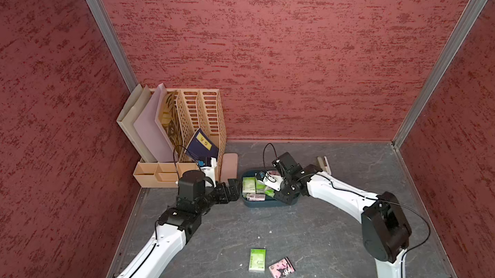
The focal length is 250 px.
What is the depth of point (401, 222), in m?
0.545
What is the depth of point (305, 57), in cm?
93.4
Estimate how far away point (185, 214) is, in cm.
59.7
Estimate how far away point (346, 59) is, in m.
0.939
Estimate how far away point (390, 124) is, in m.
1.197
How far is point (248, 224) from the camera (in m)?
0.954
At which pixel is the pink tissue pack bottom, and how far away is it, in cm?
(284, 267), 82.7 cm
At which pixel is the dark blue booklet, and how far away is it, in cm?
(200, 147), 106.8 cm
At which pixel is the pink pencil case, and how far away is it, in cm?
(229, 169), 109.7 cm
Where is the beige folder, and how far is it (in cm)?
(131, 112), 90.4 cm
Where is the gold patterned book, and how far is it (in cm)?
(168, 119), 101.8 cm
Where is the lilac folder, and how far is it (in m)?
(146, 124), 0.920 m
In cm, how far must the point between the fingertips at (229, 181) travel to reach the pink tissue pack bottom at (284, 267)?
33.8
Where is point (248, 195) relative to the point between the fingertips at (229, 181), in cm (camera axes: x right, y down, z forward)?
5.4, 6.3, 14.7
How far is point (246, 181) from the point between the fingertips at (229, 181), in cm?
17.7
